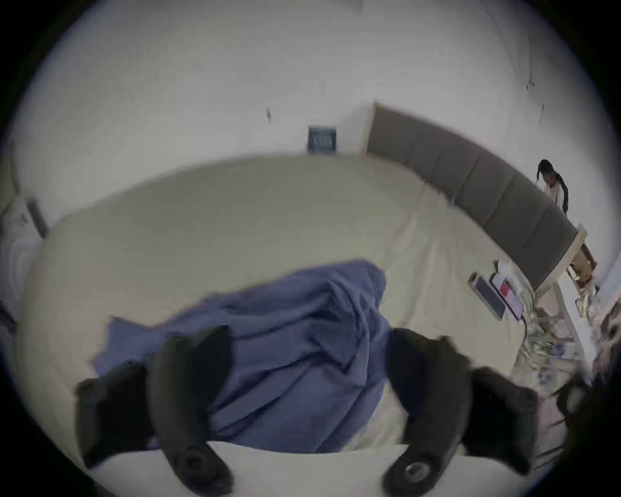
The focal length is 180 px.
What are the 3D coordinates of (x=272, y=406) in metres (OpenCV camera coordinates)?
(-0.046, 0.187, 0.163)

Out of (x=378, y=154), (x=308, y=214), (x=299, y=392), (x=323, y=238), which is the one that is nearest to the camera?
(x=299, y=392)

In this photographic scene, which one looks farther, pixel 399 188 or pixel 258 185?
pixel 399 188

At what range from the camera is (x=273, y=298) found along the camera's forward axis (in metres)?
0.247

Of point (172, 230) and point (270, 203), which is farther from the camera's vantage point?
point (270, 203)

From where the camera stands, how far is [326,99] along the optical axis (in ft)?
2.484

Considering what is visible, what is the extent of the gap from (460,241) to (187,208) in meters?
0.802

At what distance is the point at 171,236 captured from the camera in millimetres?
337

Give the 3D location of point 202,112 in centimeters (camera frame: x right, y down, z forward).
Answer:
(-47.5, -60.1, 56.6)

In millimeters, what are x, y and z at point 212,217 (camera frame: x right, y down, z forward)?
(-237, -77, 397)

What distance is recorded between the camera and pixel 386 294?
0.306 metres

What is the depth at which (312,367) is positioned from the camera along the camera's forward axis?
0.203 metres

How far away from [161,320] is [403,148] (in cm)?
106.4

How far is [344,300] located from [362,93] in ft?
3.744

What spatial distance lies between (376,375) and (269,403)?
0.470 ft

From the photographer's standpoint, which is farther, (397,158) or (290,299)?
(397,158)

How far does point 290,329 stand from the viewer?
0.223m

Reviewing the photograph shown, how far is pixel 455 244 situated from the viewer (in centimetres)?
43.6

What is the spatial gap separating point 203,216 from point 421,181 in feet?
2.730

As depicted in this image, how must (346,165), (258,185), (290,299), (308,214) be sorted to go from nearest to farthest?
(290,299), (308,214), (258,185), (346,165)

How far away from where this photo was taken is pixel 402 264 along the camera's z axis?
363mm

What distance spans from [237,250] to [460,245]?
0.599 metres

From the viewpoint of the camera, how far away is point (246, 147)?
781mm
